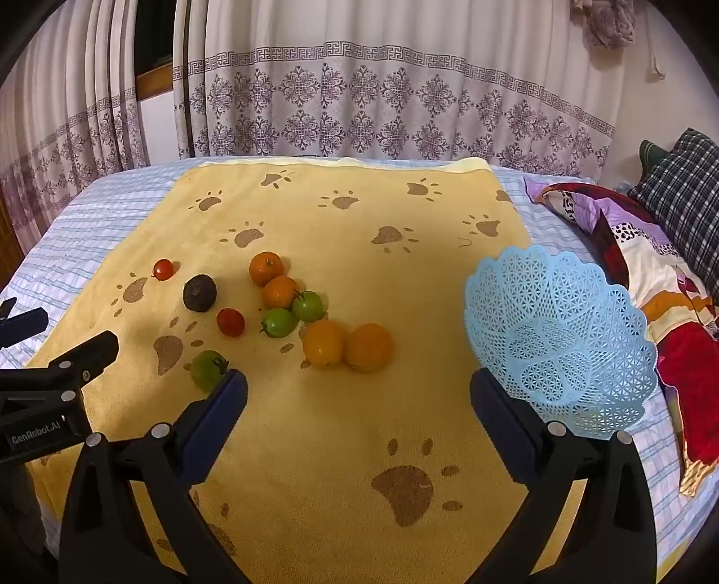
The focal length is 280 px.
Operator: Which of the point at (x=209, y=391) and the point at (x=367, y=163) is the camera farther from?
Robot: The point at (x=367, y=163).
Operator: In this picture, how far from the camera is the point at (x=209, y=426)?
Robot: 7.4 cm.
Operator: I want to know how far the point at (x=241, y=342) is from the camera.
Robot: 23.9 cm.
Operator: Which of the point at (x=125, y=228) or the point at (x=366, y=524) is the shorter distance from the camera?
Robot: The point at (x=366, y=524).
Operator: Is the point at (x=472, y=421) out past 15 cm from the camera?
Robot: Yes.
